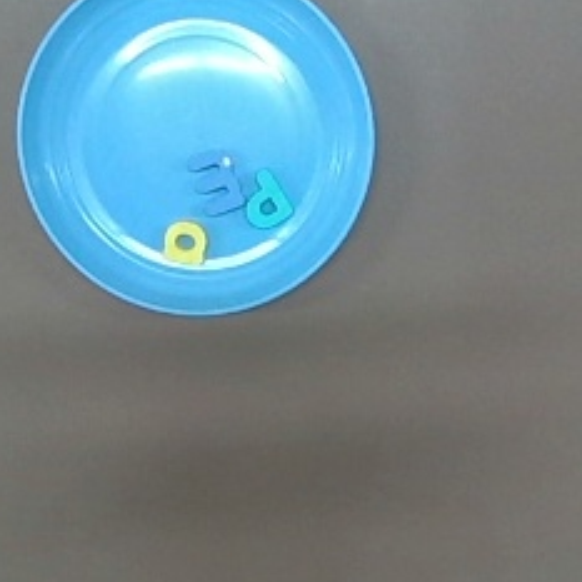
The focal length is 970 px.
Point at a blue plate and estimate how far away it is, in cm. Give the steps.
Pixel: (193, 103)
Opposite edges: (18, 136), (373, 136)
Size in pixels = 373 - 18 = 355 px
Actual size: about 19.8 cm
Distance = focal length * actual size / size in pixels = 970 * 19.8 / 355 = 54.1 cm
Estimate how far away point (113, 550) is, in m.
0.605
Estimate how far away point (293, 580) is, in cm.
61.4
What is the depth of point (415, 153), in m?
0.570
